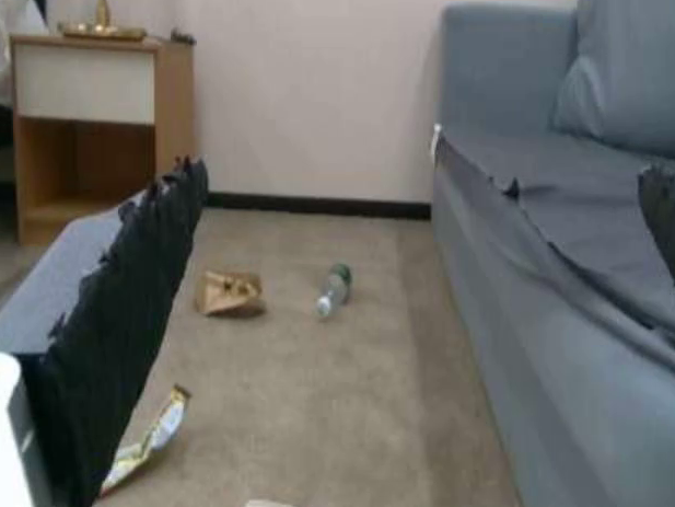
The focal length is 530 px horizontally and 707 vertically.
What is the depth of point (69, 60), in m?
1.394
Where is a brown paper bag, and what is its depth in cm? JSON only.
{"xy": [233, 294], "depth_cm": 120.1}
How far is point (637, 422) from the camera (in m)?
0.439
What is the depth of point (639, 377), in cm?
45.2
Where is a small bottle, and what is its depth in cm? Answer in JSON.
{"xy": [338, 283], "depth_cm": 129.7}
